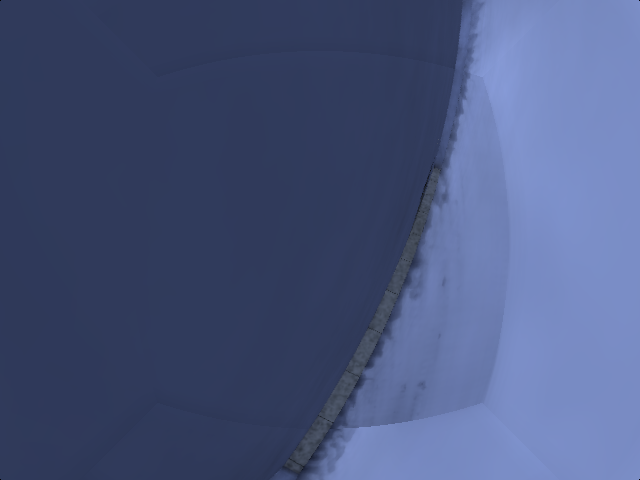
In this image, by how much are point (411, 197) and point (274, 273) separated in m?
0.844

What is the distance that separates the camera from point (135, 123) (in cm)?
4.1

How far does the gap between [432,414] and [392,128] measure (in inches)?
10.99

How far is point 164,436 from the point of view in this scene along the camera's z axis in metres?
0.080

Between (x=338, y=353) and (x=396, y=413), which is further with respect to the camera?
(x=338, y=353)

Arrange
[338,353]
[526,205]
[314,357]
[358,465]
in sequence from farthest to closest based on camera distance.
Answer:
[338,353], [314,357], [358,465], [526,205]

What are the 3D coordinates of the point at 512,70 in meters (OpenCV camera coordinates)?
(0.196, -0.172, 0.144)

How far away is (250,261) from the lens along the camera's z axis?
0.109 meters

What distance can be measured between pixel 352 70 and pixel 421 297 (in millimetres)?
412

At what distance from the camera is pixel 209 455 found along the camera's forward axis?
0.435 feet

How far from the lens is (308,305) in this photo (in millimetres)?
212

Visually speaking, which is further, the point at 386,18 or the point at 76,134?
the point at 386,18

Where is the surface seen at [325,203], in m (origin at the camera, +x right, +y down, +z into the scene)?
(0.004, -0.025, 0.163)

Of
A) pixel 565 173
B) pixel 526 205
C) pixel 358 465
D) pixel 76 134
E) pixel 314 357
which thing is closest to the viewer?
pixel 76 134

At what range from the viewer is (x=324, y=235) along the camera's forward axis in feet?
0.601

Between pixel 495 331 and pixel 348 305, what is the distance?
1.129 feet

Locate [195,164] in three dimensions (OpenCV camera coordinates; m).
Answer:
(-0.038, -0.023, 0.064)

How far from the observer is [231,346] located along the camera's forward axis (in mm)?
118

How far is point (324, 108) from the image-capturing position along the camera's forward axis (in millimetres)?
115

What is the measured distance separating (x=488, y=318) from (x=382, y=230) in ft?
1.170

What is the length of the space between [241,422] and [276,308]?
0.437 ft

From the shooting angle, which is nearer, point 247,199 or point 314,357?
point 247,199

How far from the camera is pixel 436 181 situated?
123.70 inches
